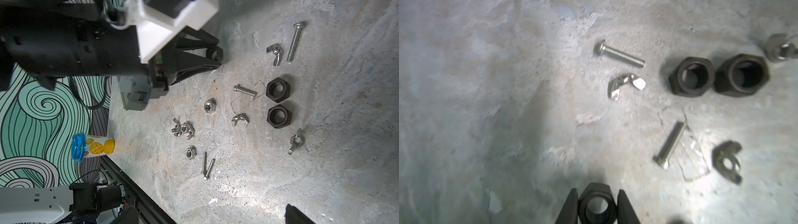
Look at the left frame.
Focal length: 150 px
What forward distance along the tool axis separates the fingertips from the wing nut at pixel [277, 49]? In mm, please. 142 mm
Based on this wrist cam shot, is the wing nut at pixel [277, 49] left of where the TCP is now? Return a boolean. false
